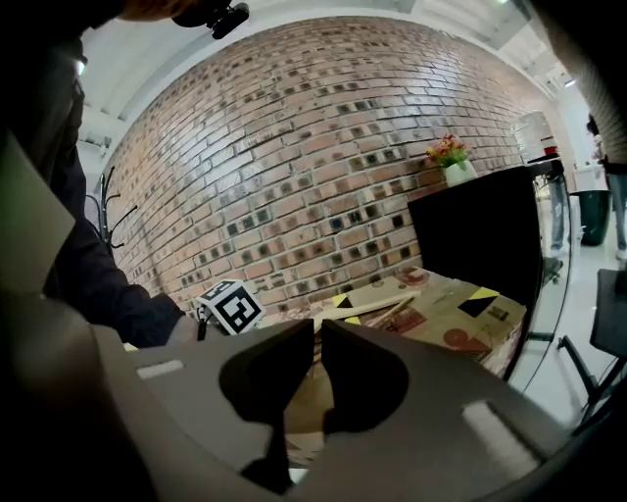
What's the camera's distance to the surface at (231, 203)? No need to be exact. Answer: Maybe 52 cm.
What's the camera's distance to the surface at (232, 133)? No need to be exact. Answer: Maybe 49 cm.
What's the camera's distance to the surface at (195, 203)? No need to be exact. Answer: Maybe 53 cm.
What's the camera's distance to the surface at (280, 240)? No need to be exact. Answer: Maybe 53 cm.
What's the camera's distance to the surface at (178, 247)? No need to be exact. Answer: Maybe 56 cm.
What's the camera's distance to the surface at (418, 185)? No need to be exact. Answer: Maybe 47 cm.
